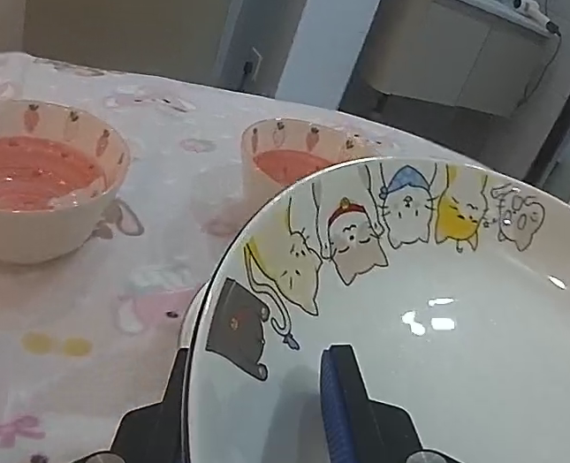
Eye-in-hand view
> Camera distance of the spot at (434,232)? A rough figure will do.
Looks like 7 inches.
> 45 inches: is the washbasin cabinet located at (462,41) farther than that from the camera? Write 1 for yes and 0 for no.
1
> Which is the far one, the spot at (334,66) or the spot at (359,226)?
The more distant is the spot at (334,66).
